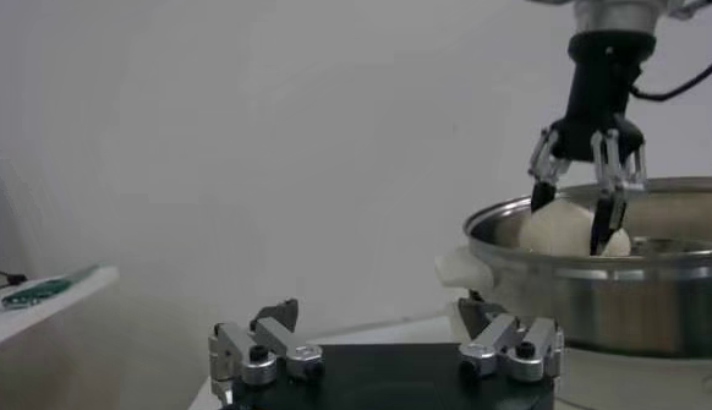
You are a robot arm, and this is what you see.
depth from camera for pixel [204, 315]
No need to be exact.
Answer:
Looks like 74cm.
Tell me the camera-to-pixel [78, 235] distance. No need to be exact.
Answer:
Around 72cm.
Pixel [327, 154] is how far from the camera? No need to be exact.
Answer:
Roughly 69cm from the viewpoint.
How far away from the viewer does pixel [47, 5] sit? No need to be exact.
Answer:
Depth: 67cm.
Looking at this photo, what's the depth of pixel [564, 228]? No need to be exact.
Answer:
It's about 37cm away.
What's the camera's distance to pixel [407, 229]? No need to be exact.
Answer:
Looks like 71cm.
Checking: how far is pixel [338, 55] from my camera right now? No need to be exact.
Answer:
Maybe 67cm.
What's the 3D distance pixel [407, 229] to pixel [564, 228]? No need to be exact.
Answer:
Around 35cm, point to point.
